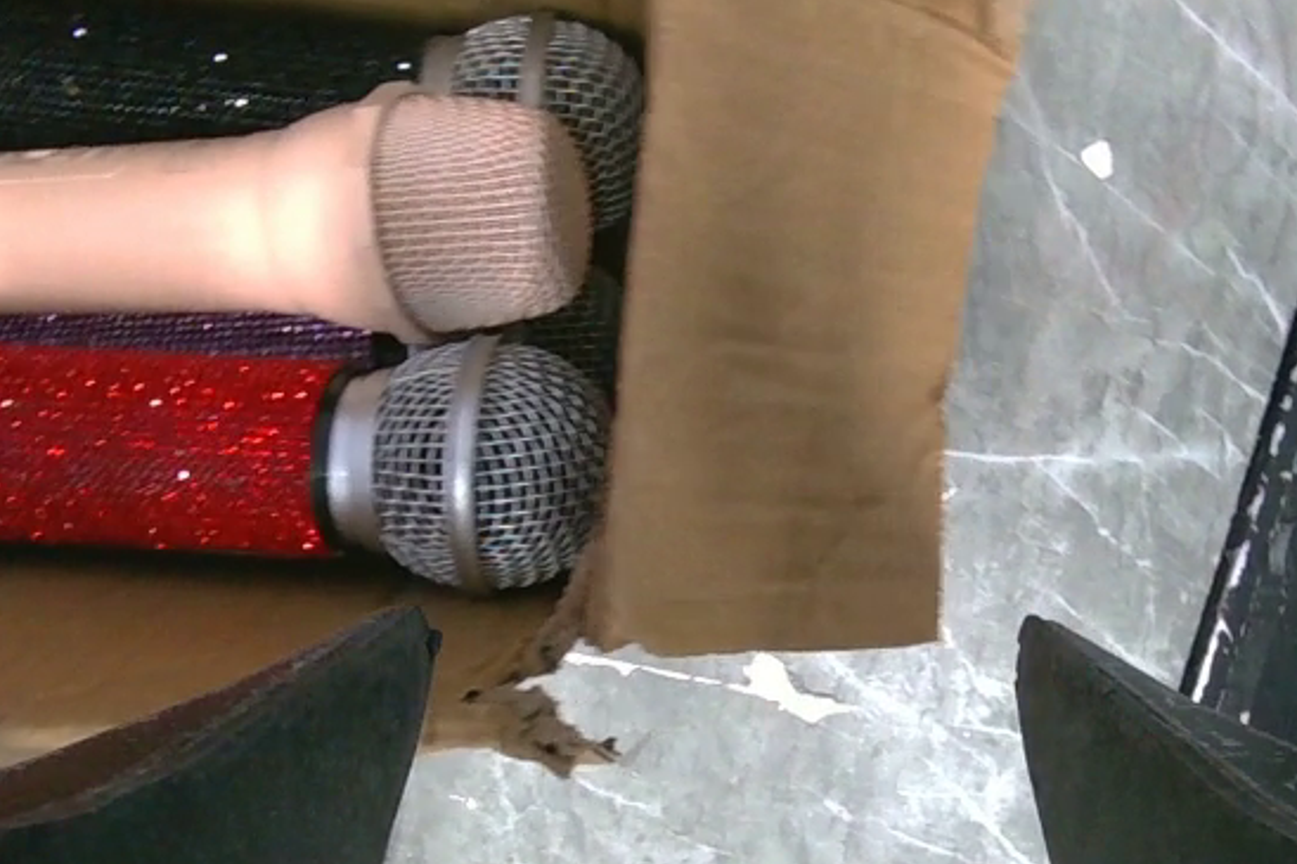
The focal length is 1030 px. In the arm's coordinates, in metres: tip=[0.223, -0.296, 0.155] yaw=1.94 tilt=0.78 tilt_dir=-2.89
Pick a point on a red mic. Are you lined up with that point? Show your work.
Red mic: at (46, 443)
Spot straight below the gripper: (714, 620)
Offset right in the image ≈ -0.122 m
Offset up in the image ≈ 0.025 m
Image right, in the arm's axes = (cos(yaw), sin(yaw)) = (cos(1.94), sin(1.94)) = (-0.361, 0.933)
Image up, in the arm's axes = (-sin(yaw), cos(yaw)) = (-0.933, -0.361)
Move = offset right × image right + offset up × image up = -0.122 × (-0.361, 0.933) + 0.025 × (-0.933, -0.361) = (0.021, -0.123) m
Goal = tip + move = (0.223, -0.296) + (0.021, -0.123) = (0.244, -0.419) m
Length of the move = √(0.021² + (-0.123)²) = 0.125 m
Lined up (within 0.02 m)? 0.125 ≥ 0.02, so no
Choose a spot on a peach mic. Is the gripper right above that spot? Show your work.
Peach mic: at (117, 216)
Spot straight below the gripper: (714, 620)
Offset right in the image ≈ -0.114 m
Offset up in the image ≈ 0.069 m
Image right, in the arm's axes = (cos(yaw), sin(yaw)) = (cos(1.94), sin(1.94)) = (-0.361, 0.933)
Image up, in the arm's axes = (-sin(yaw), cos(yaw)) = (-0.933, -0.361)
Move = offset right × image right + offset up × image up = -0.114 × (-0.361, 0.933) + 0.069 × (-0.933, -0.361) = (-0.023, -0.131) m
Goal = tip + move = (0.223, -0.296) + (-0.023, -0.131) = (0.200, -0.427) m
Length of the move = √((-0.023)² + (-0.131)²) = 0.133 m
Lined up (within 0.02 m)? 0.133 ≥ 0.02, so no
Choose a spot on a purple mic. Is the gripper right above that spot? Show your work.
Purple mic: at (46, 327)
Spot straight below the gripper: (714, 620)
Offset right in the image ≈ -0.133 m
Offset up in the image ≈ 0.047 m
Image right, in the arm's axes = (cos(yaw), sin(yaw)) = (cos(1.94), sin(1.94)) = (-0.361, 0.933)
Image up, in the arm's axes = (-sin(yaw), cos(yaw)) = (-0.933, -0.361)
Move = offset right × image right + offset up × image up = -0.133 × (-0.361, 0.933) + 0.047 × (-0.933, -0.361) = (0.004, -0.141) m
Goal = tip + move = (0.223, -0.296) + (0.004, -0.141) = (0.227, -0.437) m
Length of the move = √(0.004² + (-0.141)²) = 0.141 m
Lined up (within 0.02 m)? 0.141 ≥ 0.02, so no
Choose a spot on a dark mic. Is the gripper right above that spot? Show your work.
Dark mic: at (72, 53)
Spot straight below the gripper: (714, 620)
Offset right in the image ≈ -0.132 m
Offset up in the image ≈ 0.106 m
Image right, in the arm's axes = (cos(yaw), sin(yaw)) = (cos(1.94), sin(1.94)) = (-0.361, 0.933)
Image up, in the arm's axes = (-sin(yaw), cos(yaw)) = (-0.933, -0.361)
Move = offset right × image right + offset up × image up = -0.132 × (-0.361, 0.933) + 0.106 × (-0.933, -0.361) = (-0.051, -0.161) m
Goal = tip + move = (0.223, -0.296) + (-0.051, -0.161) = (0.172, -0.457) m
Length of the move = √((-0.051)² + (-0.161)²) = 0.169 m
Lined up (within 0.02 m)? 0.169 ≥ 0.02, so no
